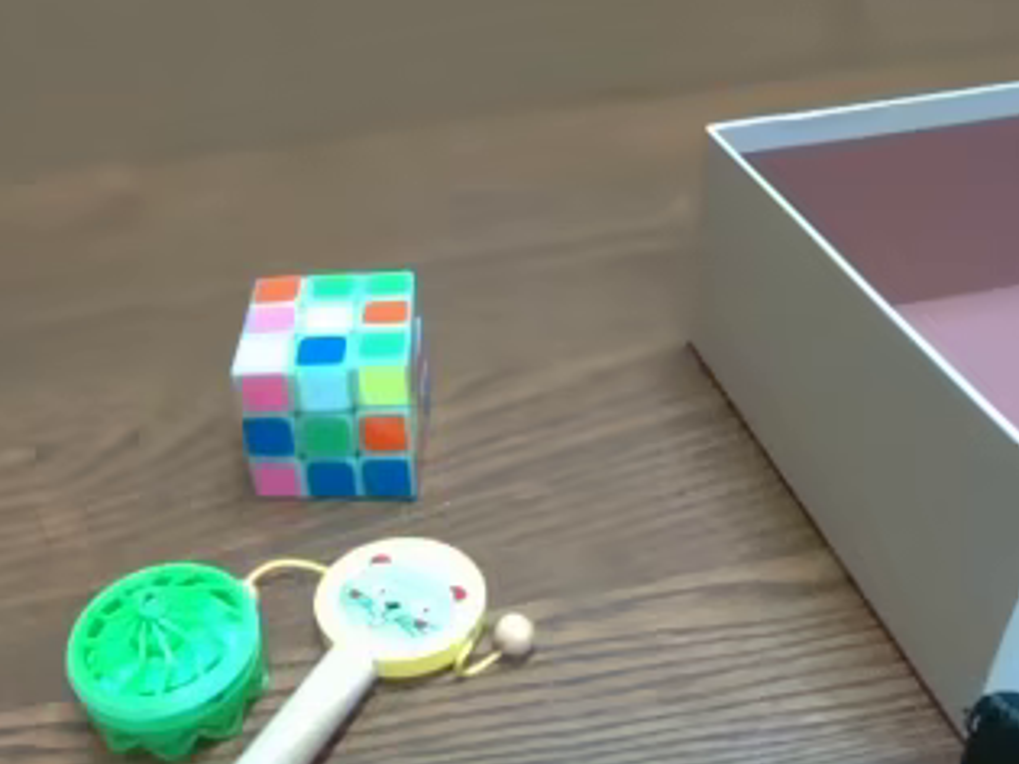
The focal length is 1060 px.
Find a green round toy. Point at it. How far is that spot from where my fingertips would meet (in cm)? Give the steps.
Where the fingertips would meet: at (445, 728), depth: about 9.5 cm
Green round toy: at (166, 658), depth: about 28.1 cm
Forward = object depth - fingertip depth = 28.1 - 9.5 = 18.6 cm
Right of the fingertips: about -7.6 cm
Down from the fingertips: about 4.7 cm
Straight-line distance = sqrt(forward^2 + right^2 + down^2) = sqrt(18.6^2 + (-7.6)^2 + 4.7^2) = 20.6 cm
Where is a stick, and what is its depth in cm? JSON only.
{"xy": [370, 629], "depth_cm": 29.8}
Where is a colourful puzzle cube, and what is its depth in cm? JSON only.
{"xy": [331, 380], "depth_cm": 32.7}
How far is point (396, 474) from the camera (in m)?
0.348
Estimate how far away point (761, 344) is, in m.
0.353
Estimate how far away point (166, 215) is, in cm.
54.1
